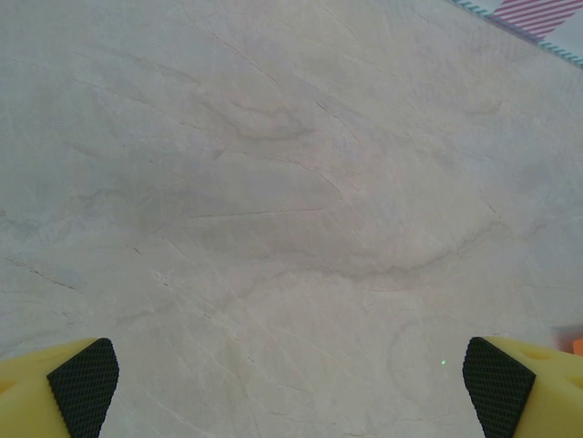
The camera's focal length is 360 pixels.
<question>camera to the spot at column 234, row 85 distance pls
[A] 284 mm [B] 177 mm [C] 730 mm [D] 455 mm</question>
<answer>A</answer>
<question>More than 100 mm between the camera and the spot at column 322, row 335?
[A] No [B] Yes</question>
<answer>B</answer>
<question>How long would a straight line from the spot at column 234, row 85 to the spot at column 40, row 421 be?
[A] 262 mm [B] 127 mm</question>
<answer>A</answer>
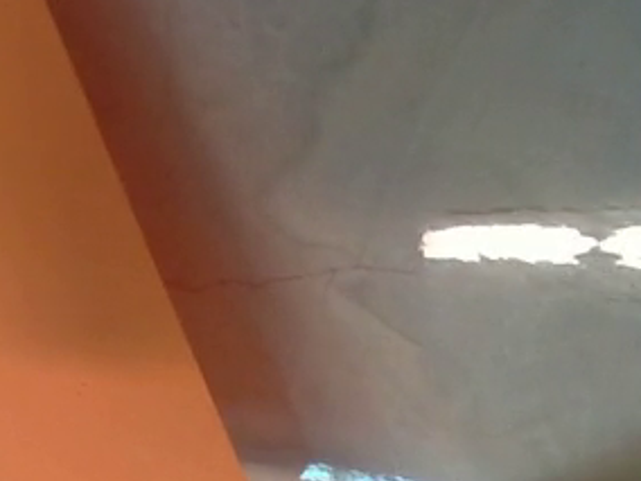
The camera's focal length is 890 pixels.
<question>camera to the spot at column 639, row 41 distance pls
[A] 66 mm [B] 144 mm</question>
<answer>A</answer>
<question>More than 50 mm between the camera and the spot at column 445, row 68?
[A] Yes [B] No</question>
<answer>A</answer>
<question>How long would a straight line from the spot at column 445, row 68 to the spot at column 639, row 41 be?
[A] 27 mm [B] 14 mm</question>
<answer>B</answer>
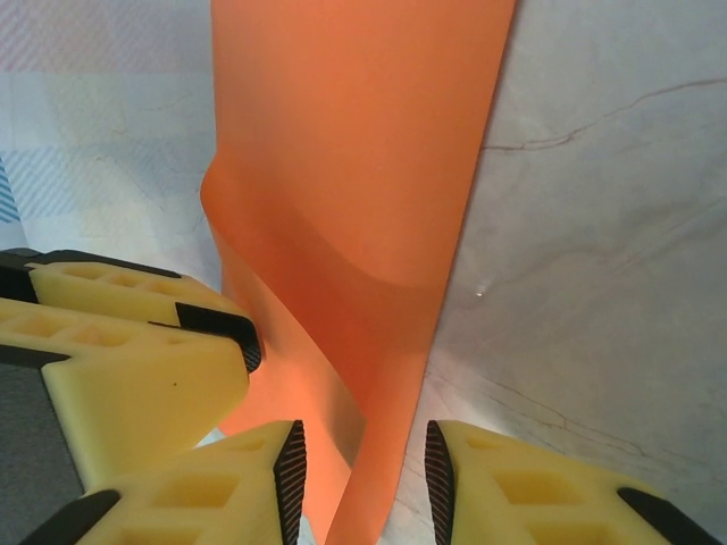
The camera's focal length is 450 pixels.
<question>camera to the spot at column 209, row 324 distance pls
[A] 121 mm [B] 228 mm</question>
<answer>A</answer>
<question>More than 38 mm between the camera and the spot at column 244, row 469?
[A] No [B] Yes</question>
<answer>B</answer>
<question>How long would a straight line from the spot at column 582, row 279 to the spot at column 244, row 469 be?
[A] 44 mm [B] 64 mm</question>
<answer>B</answer>
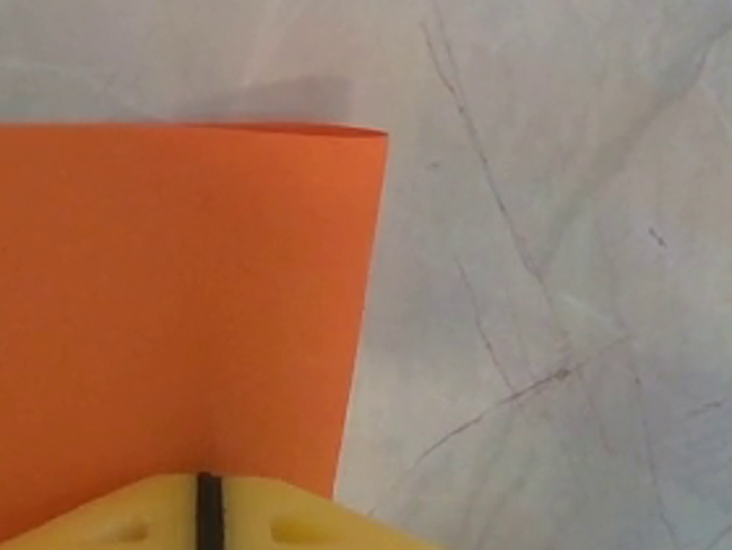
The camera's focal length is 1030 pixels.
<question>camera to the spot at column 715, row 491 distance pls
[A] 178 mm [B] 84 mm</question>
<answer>A</answer>
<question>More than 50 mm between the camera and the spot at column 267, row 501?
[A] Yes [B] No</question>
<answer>A</answer>
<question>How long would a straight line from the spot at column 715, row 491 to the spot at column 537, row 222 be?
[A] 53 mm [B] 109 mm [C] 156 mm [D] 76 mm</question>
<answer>D</answer>
